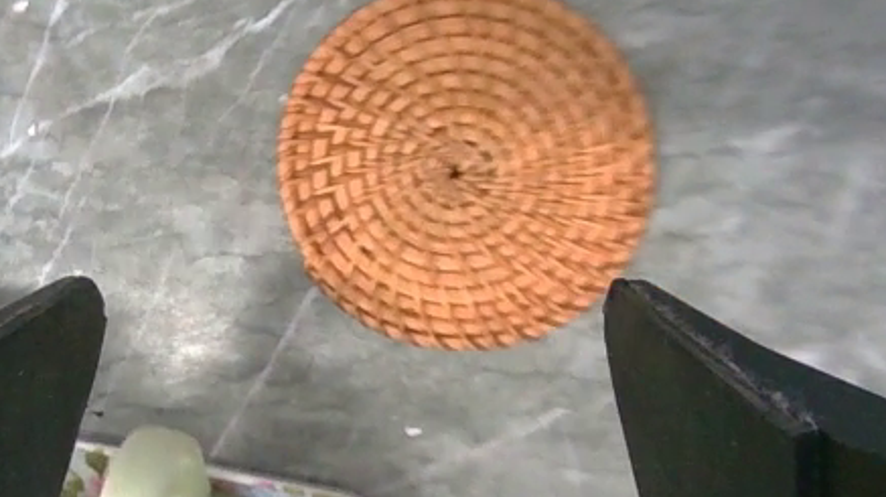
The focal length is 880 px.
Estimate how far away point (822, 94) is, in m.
0.244
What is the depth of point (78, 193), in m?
0.270
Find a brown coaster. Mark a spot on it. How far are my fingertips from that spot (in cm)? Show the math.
Where the fingertips would meet: pixel (350, 295), depth ≈ 14.9 cm
Brown coaster: pixel (467, 138), depth ≈ 25.0 cm
Forward = object depth - fingertip depth = 25.0 - 14.9 = 10.1 cm
Right of the fingertips ≈ 2.9 cm
Down from the fingertips ≈ -3.2 cm
Straight-line distance = sqrt(forward^2 + right^2 + down^2) = sqrt(10.1^2 + 2.9^2 + (-3.2)^2) = 11.0 cm
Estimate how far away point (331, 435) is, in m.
0.276
